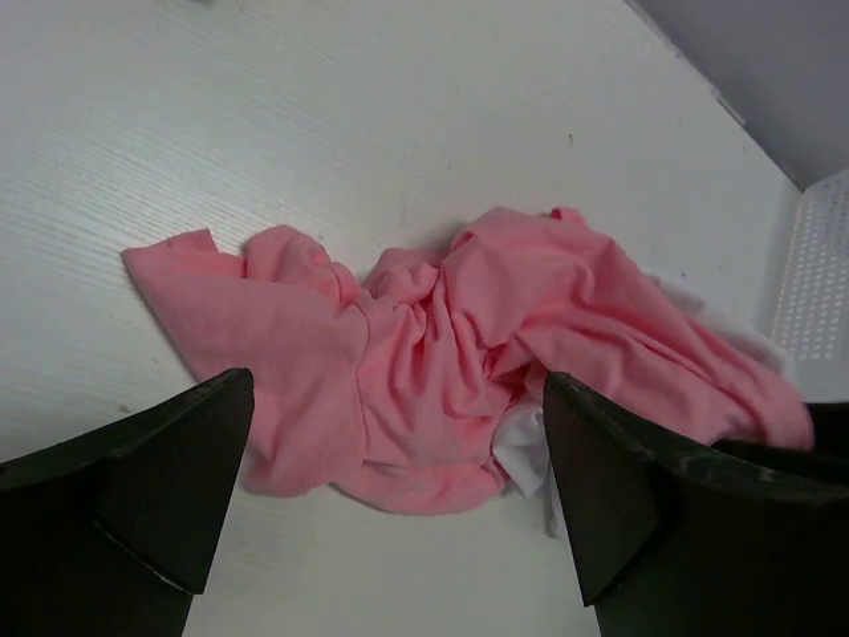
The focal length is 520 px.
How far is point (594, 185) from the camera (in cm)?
47.9
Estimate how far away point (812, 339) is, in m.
0.592
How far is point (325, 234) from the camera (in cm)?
34.2
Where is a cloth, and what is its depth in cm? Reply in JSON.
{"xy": [390, 377], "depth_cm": 30.5}
